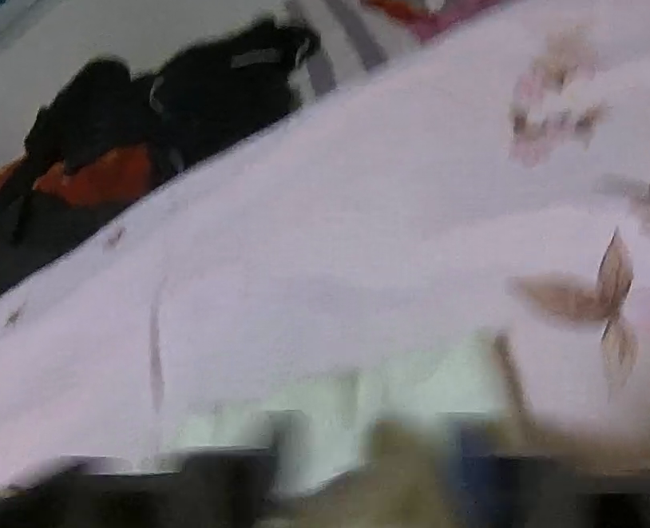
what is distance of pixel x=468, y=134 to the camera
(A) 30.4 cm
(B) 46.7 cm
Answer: A
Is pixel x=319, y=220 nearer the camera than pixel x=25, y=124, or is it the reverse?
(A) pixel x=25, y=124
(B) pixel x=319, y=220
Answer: B
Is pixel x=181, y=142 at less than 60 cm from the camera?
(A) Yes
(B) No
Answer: B
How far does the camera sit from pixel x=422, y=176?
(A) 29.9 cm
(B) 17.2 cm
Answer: A
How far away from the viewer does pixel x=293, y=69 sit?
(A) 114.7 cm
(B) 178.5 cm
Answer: A
